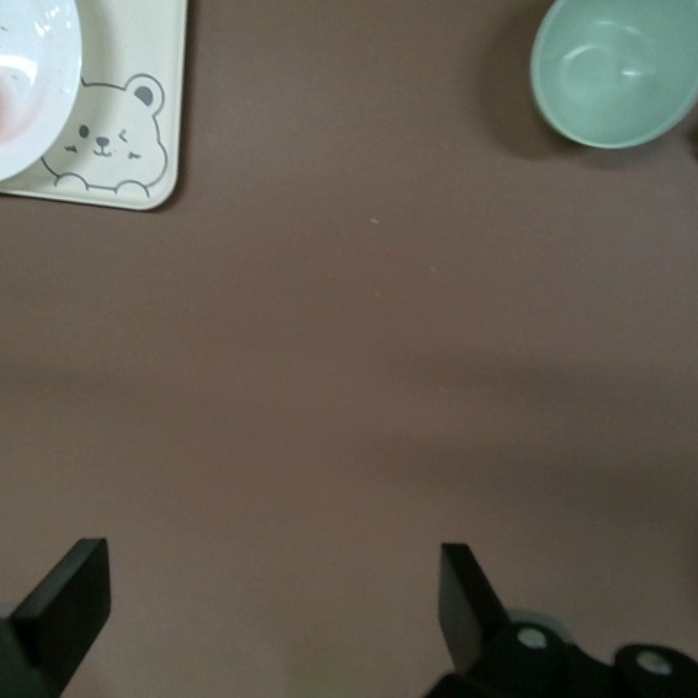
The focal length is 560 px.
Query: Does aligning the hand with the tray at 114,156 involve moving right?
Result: No.
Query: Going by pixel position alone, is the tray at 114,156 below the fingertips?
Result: No.
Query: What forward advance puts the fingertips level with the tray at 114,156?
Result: 13.9 in.
